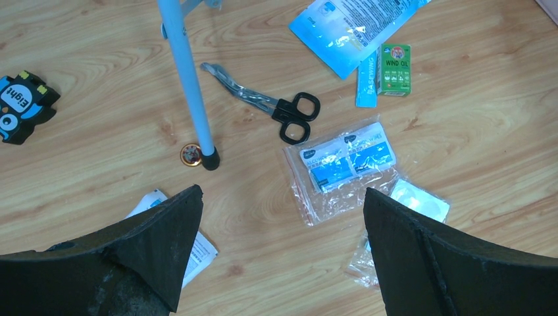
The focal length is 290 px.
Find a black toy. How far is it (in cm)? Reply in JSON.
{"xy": [27, 97], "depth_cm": 29.5}
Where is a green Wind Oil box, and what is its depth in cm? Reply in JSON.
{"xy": [394, 52], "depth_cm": 32.4}
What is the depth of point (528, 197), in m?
0.333
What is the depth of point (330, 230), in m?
0.318
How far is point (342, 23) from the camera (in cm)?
33.2
